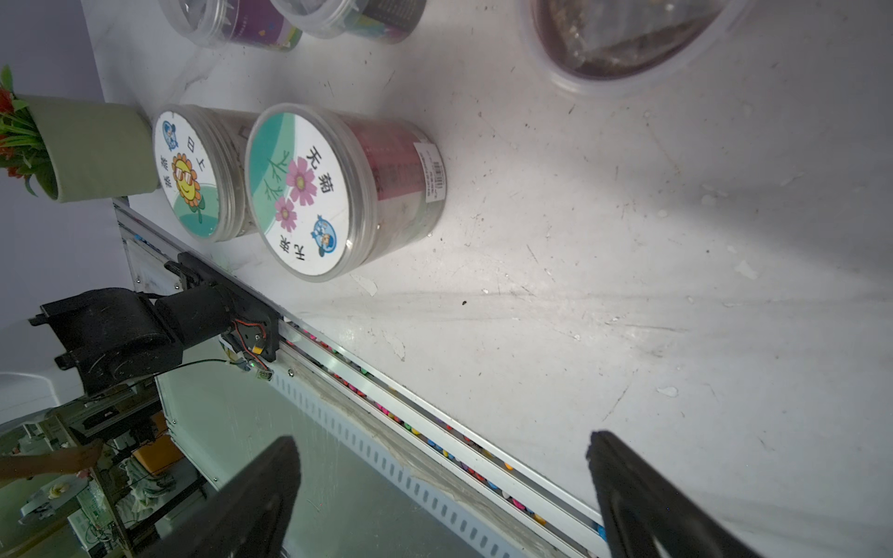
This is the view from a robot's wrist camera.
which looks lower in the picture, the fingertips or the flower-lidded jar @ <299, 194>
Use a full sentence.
The fingertips are lower in the picture.
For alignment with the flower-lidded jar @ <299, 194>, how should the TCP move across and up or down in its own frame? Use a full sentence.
To center the flower-lidded jar @ <299, 194> on the tool axis, the gripper moves 0.072 m to the left and 0.051 m up.
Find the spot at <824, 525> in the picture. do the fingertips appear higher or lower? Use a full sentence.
The fingertips are higher in the picture.
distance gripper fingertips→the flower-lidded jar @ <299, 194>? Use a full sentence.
The flower-lidded jar @ <299, 194> is located 0.128 m from the end effector's fingertips.
